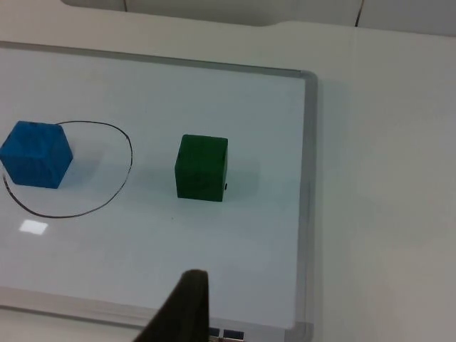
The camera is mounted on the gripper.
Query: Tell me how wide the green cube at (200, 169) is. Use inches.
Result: 2.0 in.
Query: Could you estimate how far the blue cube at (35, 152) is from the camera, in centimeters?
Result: 44.0 cm.
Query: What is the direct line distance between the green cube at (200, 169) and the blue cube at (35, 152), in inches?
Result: 6.6 in.
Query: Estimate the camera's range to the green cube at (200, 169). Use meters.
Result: 0.430 m.
